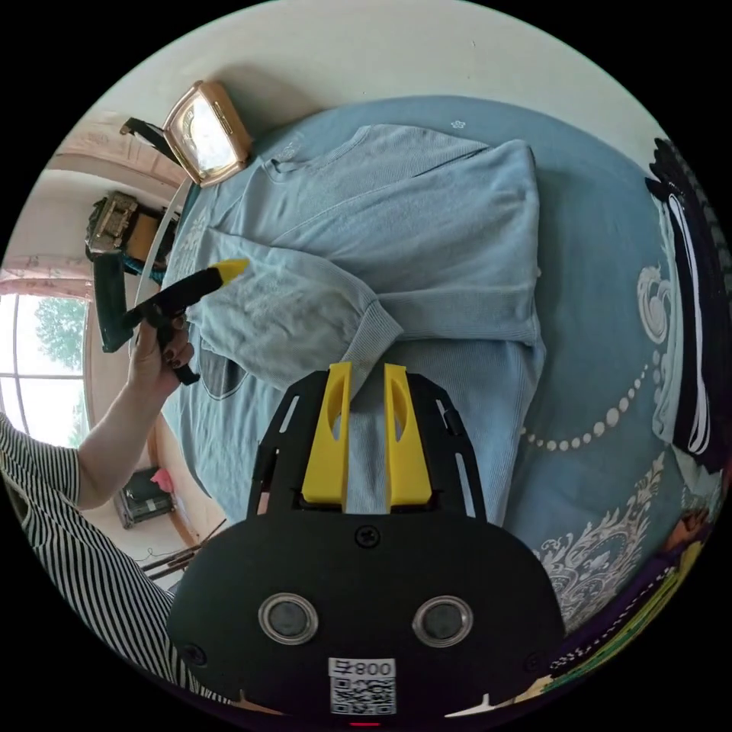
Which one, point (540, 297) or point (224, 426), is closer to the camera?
point (540, 297)

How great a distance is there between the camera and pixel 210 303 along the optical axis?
409 millimetres

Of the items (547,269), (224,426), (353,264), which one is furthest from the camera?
(224,426)

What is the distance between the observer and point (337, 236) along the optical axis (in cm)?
34.1

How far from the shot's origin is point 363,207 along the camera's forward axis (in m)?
0.32

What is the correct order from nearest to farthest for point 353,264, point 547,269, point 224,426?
1. point 547,269
2. point 353,264
3. point 224,426

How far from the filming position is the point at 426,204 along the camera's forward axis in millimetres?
269

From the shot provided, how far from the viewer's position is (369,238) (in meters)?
0.31

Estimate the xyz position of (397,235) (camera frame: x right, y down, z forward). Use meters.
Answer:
(0.042, -0.216, 0.292)

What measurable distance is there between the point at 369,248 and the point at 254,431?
0.43m

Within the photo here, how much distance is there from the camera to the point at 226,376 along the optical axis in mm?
458

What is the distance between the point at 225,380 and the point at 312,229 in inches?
15.61

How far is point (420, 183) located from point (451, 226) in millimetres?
111

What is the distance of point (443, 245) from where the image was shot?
264 mm

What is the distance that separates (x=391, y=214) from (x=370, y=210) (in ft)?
0.15

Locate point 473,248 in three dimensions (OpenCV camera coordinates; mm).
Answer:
(143, -173, 248)

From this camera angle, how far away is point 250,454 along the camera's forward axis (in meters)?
0.43

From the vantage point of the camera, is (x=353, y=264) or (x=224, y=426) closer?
(x=353, y=264)

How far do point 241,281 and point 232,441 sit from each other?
0.38 meters

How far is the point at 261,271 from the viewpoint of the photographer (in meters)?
0.36

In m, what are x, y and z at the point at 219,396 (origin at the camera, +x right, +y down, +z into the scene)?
(-0.389, 0.056, 0.477)

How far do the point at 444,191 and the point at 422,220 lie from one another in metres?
0.07

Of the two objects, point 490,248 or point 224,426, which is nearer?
point 490,248
